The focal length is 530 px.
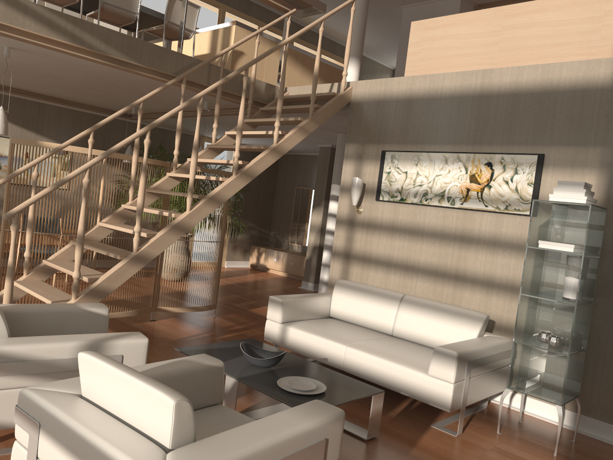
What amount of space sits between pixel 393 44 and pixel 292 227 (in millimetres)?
4655

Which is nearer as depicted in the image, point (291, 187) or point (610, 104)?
point (610, 104)

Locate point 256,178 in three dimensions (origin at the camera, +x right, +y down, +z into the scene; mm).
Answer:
(-1001, -1025, 10631)

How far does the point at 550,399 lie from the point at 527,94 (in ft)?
7.59

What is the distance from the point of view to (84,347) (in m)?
2.61

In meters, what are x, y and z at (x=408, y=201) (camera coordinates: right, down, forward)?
(0.94, -0.26, 4.91)

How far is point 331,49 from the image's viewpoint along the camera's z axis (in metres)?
11.8

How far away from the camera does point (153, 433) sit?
5.61 ft

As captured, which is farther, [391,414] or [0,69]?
[0,69]

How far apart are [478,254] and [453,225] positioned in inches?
13.4

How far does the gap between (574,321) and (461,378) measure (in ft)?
2.59

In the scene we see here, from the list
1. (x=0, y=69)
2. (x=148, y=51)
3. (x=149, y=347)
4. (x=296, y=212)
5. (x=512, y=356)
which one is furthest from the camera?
(x=296, y=212)

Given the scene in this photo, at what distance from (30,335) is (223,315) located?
10.2ft

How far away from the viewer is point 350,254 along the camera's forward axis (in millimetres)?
5359

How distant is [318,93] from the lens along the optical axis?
5.49 meters

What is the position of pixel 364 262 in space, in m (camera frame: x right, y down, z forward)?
(0.57, 0.32, 5.24)

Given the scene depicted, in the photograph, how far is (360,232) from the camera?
208 inches

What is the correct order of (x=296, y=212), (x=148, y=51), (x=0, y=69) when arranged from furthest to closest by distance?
(x=296, y=212) > (x=0, y=69) > (x=148, y=51)

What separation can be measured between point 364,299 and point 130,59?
9.88ft

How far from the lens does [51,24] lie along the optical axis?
4.30 meters

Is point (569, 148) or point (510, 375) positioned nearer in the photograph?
point (510, 375)

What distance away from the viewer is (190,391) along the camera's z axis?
2.40 meters

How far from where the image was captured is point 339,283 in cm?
488
